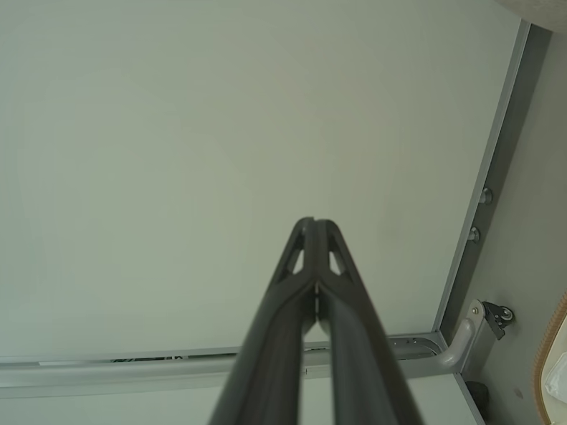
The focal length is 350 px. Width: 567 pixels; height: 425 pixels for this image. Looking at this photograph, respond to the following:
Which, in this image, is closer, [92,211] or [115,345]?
[92,211]

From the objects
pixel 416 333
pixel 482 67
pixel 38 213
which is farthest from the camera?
pixel 416 333

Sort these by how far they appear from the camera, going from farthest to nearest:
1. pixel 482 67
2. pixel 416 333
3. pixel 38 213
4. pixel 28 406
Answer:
pixel 416 333 > pixel 28 406 > pixel 38 213 > pixel 482 67

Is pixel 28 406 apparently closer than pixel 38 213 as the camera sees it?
No

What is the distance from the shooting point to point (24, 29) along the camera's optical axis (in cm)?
51.7

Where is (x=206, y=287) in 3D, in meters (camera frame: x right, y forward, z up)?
(-0.168, 0.796, -0.165)

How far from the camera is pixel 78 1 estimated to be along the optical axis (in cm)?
50.7

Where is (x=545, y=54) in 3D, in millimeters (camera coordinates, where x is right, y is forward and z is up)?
(474, 584, 286)

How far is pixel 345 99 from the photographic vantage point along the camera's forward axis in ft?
1.96

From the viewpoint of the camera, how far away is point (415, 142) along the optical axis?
64.1 cm

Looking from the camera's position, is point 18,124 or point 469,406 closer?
point 18,124

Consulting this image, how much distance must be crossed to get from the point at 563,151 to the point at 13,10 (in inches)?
35.04

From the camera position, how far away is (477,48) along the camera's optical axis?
55.4 cm

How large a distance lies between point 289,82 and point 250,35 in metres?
0.10

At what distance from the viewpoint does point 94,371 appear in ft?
2.71

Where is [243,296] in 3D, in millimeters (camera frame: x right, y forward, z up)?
(-90, 821, -193)

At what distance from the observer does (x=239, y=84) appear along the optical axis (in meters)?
0.58

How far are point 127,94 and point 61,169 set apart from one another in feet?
0.61

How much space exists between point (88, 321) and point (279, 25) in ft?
2.48

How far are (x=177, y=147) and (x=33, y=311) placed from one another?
519 mm

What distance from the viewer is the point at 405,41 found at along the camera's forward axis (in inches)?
21.64

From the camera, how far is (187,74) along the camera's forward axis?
570 mm

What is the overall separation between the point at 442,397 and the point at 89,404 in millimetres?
757
